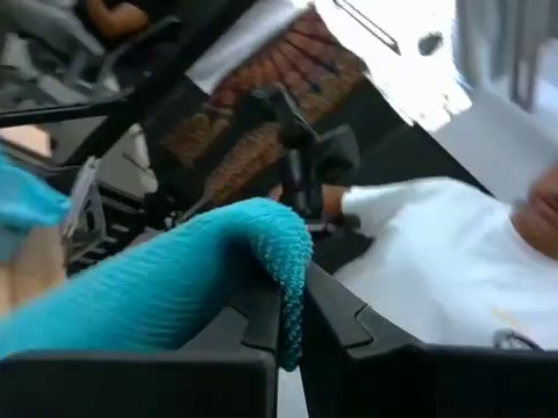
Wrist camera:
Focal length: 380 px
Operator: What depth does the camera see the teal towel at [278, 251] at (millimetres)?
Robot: About 93 mm.
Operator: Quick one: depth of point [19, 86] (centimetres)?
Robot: 178.0 cm.
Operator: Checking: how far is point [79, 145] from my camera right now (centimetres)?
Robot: I'd say 66.0 cm.
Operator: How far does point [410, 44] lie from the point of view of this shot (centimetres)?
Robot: About 288.9 cm.
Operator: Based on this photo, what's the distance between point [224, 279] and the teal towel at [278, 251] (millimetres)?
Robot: Around 17 mm.
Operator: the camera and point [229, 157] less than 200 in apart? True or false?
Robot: True
